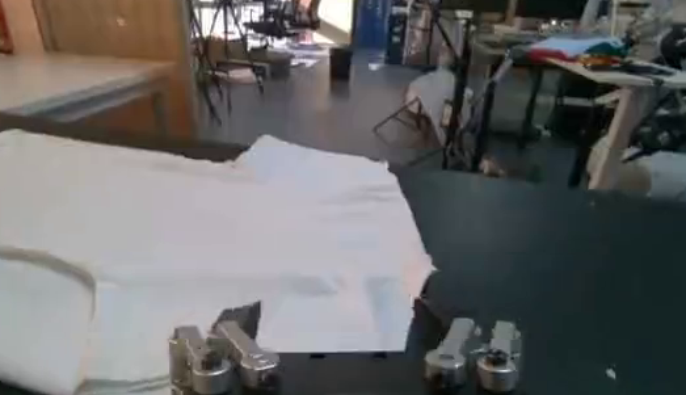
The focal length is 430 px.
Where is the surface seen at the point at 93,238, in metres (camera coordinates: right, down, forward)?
(-0.225, 0.036, 0.370)

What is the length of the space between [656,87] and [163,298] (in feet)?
5.097

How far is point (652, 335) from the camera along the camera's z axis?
315 mm

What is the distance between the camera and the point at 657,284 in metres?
0.372

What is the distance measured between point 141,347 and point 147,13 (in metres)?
1.420

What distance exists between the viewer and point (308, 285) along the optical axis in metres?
0.332

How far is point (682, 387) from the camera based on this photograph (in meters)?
0.273

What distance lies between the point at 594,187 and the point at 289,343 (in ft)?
5.449

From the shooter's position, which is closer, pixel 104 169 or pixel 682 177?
pixel 104 169

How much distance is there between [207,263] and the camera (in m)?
0.349

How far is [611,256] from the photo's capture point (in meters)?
0.406

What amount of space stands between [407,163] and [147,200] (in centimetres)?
259.2

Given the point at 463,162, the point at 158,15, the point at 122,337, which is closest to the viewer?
the point at 122,337

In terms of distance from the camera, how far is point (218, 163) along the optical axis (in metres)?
0.558

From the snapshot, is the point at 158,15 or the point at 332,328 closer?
the point at 332,328

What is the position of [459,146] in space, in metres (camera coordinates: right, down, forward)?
(0.644, -0.283, 2.428)

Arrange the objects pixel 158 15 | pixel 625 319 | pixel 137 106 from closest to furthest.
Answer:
pixel 625 319 → pixel 137 106 → pixel 158 15

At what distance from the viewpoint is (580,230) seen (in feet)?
1.475

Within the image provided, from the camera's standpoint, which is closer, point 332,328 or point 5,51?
point 332,328

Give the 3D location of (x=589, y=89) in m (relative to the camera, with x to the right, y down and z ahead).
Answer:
(2.016, -0.880, 3.620)

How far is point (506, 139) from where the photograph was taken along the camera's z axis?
11.667ft

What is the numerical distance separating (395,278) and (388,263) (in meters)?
0.022

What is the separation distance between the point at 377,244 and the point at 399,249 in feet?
0.068
